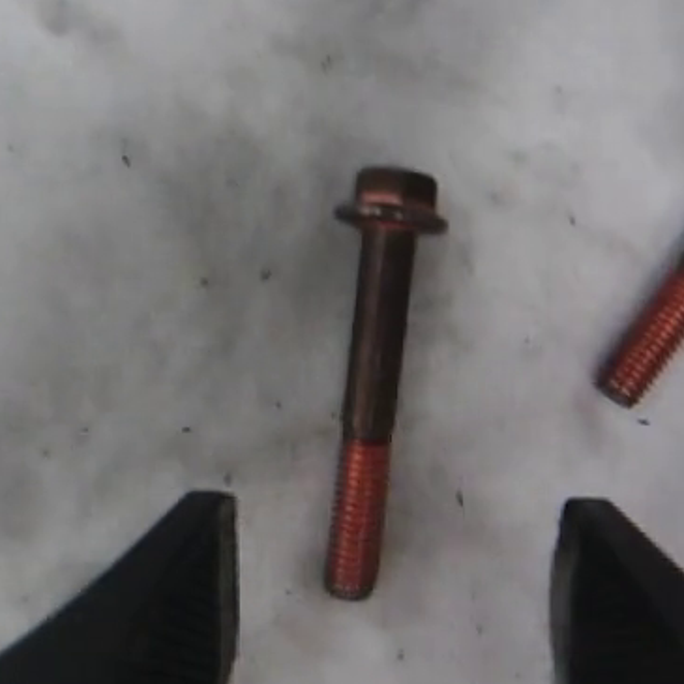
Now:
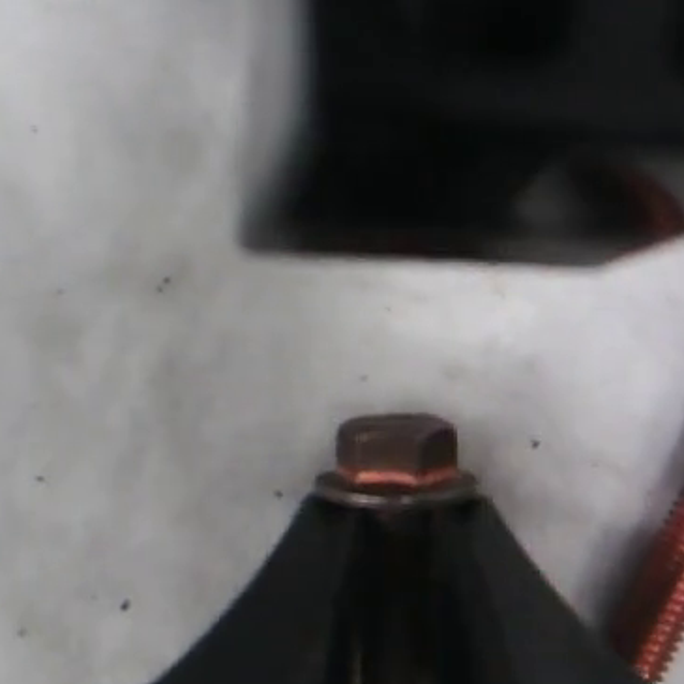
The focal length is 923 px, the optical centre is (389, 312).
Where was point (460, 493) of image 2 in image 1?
moved
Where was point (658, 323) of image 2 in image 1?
[673, 152]
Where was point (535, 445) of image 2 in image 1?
[572, 221]
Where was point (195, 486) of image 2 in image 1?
[328, 206]
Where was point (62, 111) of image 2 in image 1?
out of view
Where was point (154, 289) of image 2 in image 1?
[318, 66]
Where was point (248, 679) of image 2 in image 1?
on the gripper
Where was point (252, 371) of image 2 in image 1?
[377, 134]
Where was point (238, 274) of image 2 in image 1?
[377, 65]
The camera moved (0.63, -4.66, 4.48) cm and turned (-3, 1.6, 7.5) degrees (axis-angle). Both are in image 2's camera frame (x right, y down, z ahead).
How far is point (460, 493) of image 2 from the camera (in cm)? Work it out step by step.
In image 1: it moved, so can't triangulate
Depth by eye ≈ 11.0 cm
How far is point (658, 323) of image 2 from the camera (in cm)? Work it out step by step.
In image 1: (673, 152)
Lens distortion: small
Corrected for the turn = (673, 152) rotated by (3, -1.6, -7.5) degrees = (622, 69)
Shift in y = 69 − 323 = -254 px
Pixels from centre = 69 − 312 = -243 px
Depth = (focal length × move down − pixels from centre × move ahead) ÷ shift = (923 × (-4.66) − (-243) × 4.48) ÷ (-254) = (-4301.18 − (-1088.64)) ÷ (-254) = -3212.54 ÷ (-254) = 12.6 cm
